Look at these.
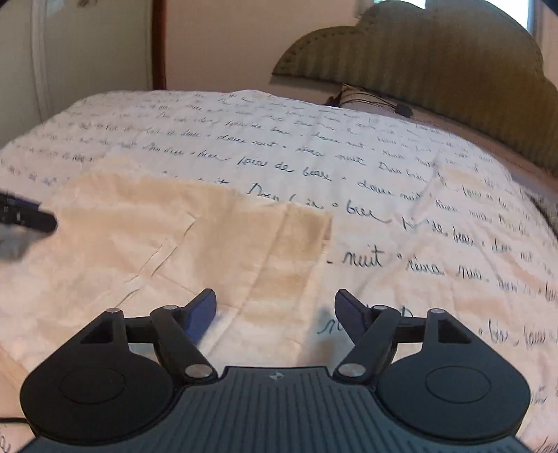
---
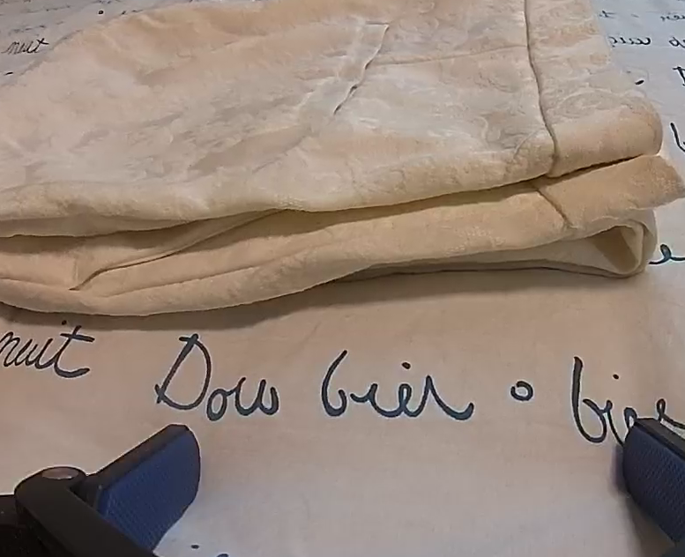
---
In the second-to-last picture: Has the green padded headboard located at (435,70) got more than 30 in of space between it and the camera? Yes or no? Yes
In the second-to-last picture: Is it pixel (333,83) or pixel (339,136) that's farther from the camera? Pixel (333,83)
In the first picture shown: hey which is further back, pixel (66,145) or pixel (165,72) Pixel (165,72)
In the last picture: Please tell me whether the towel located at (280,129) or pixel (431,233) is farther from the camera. The towel located at (280,129)
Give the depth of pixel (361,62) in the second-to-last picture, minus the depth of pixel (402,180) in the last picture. 35.4 in
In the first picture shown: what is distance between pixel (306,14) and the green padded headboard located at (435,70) About 28.9 in
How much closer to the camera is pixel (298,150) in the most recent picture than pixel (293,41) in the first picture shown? 36.5 in
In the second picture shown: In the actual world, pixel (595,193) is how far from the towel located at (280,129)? About 4.0 in
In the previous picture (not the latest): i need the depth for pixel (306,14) About 39.5 in
